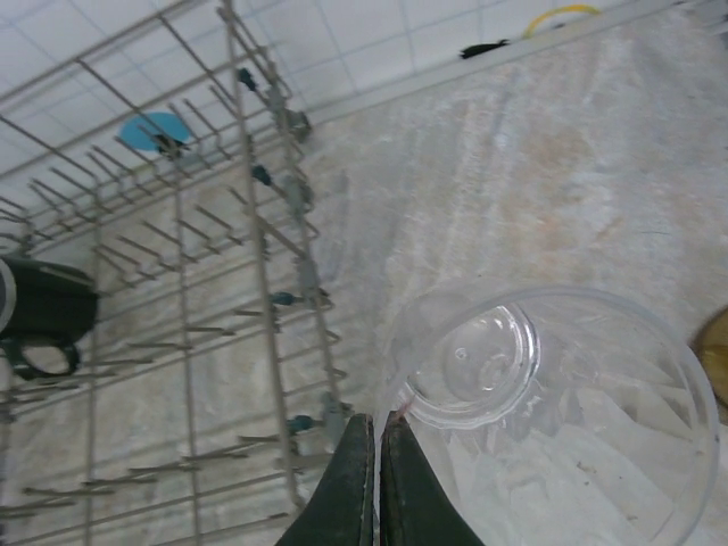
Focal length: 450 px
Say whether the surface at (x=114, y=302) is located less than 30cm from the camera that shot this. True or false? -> False
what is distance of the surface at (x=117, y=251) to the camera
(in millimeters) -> It's 519mm away.
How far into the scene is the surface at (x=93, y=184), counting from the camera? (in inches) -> Roughly 22.9in from the viewpoint.
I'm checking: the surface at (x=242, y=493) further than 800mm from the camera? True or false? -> False
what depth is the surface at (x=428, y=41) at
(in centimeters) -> Its depth is about 46.3cm.
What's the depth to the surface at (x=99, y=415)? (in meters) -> About 0.450m from the camera.
